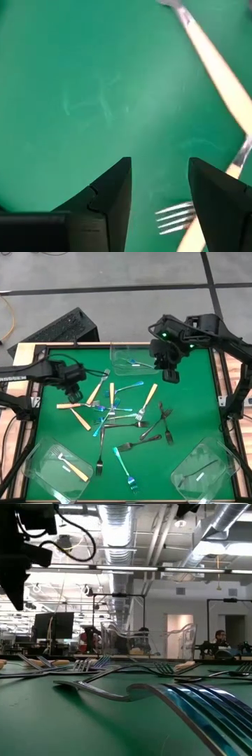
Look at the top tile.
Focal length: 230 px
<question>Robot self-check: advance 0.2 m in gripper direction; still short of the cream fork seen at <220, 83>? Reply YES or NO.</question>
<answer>NO.</answer>
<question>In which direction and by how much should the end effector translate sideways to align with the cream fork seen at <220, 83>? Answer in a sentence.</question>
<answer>The lateral offset of the cream fork seen at <220, 83> from the gripper fingertips is 0.063 m to the right.</answer>
